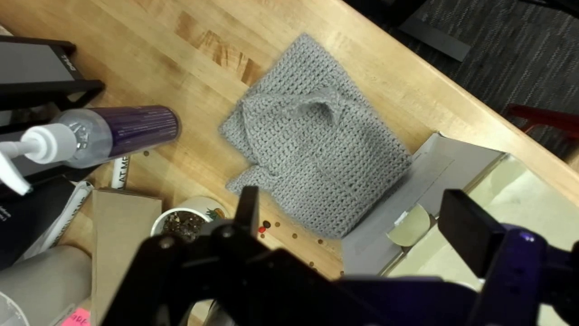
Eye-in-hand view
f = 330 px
Test: the grey knitted cloth at (304,127) width greater than 0.091 m? yes
Find the depth of the grey knitted cloth at (304,127). Roughly is fine. 0.36 m
